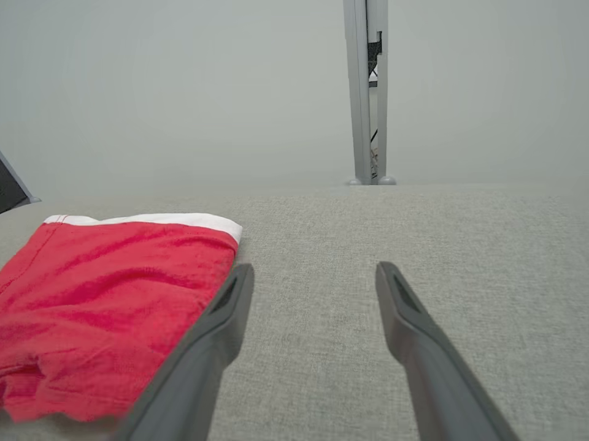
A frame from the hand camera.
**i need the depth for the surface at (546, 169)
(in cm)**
55.7 cm

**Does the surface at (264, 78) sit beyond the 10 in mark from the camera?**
yes

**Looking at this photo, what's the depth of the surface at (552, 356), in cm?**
14.6 cm

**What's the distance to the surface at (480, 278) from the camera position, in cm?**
20.0 cm

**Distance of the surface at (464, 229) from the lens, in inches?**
10.0 in

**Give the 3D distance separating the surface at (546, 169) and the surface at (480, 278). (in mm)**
522 mm

